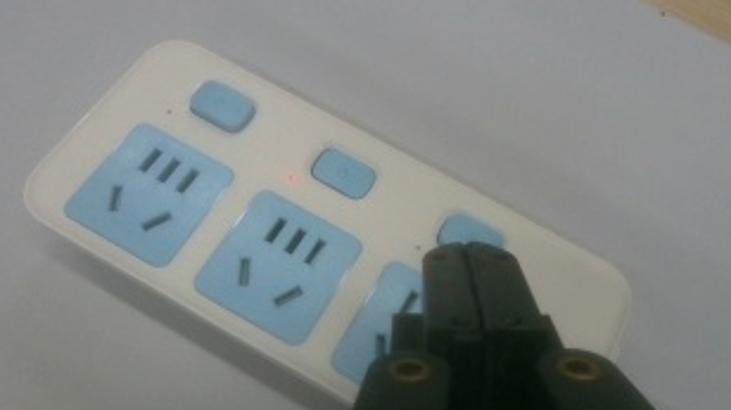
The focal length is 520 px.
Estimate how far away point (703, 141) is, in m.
0.210
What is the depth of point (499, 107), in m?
0.203
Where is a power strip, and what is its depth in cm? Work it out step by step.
Position in the image: (250, 205)
Edge pixels: (272, 359), (387, 144)
Size in the image = √((387 − 272)² + (359 − 144)²) = 244 px
True size ≈ 7.1 cm
Depth = focal length × true size ÷ size in the image = 520 × 7.1 ÷ 244 = 15.1 cm
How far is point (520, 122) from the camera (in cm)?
20.2
